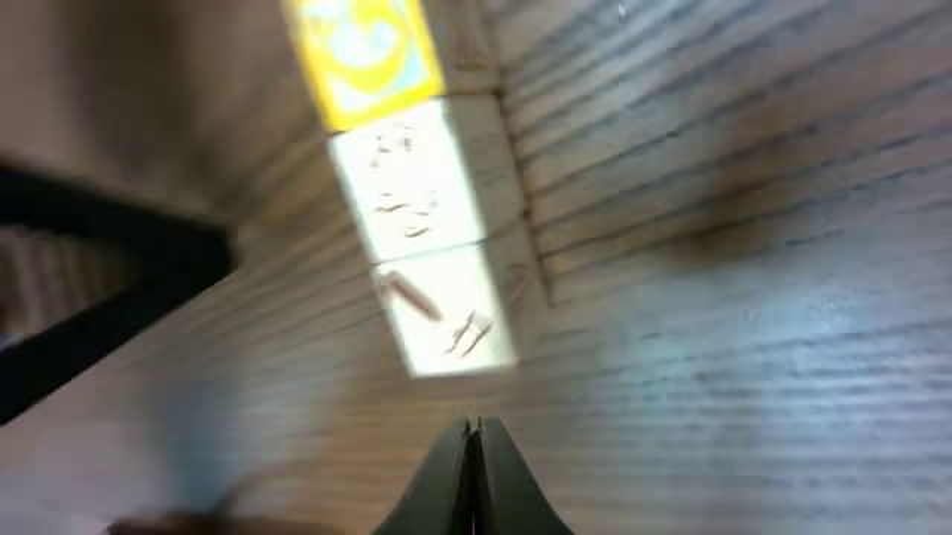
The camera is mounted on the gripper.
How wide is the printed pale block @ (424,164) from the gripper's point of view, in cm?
That'd be about 4.2 cm.
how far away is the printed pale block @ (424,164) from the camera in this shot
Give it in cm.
I'd estimate 10.4 cm.
